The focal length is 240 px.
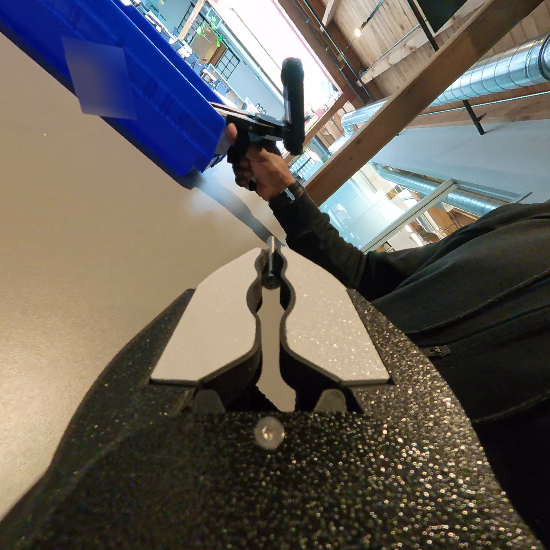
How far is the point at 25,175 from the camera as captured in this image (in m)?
0.162

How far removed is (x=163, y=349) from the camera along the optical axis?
71mm

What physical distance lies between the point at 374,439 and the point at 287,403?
183 mm

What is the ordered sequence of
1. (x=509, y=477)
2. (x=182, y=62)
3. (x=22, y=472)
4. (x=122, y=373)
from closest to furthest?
1. (x=122, y=373)
2. (x=22, y=472)
3. (x=509, y=477)
4. (x=182, y=62)

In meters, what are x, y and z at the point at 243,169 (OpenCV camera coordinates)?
(-0.056, -0.184, 0.415)

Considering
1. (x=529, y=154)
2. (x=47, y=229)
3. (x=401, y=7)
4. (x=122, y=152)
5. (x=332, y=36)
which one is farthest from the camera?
(x=332, y=36)

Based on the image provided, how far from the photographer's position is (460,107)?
3469 mm

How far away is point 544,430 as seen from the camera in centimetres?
18.2

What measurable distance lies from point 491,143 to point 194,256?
3.714 meters

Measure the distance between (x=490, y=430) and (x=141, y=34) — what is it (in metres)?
0.515

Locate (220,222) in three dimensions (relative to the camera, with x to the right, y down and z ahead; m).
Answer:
(-0.082, -0.078, 0.353)

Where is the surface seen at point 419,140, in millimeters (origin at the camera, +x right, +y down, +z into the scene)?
(2414, -2259, 4022)

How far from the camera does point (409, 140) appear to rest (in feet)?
14.194

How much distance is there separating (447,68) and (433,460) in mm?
2091

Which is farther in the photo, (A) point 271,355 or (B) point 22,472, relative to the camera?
(A) point 271,355

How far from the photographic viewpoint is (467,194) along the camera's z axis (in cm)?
276.4

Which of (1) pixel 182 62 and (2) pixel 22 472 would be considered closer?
(2) pixel 22 472

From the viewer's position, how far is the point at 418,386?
2.54 inches

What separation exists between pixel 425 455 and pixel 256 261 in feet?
0.286

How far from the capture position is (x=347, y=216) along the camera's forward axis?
4172 millimetres

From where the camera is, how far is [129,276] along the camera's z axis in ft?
0.570
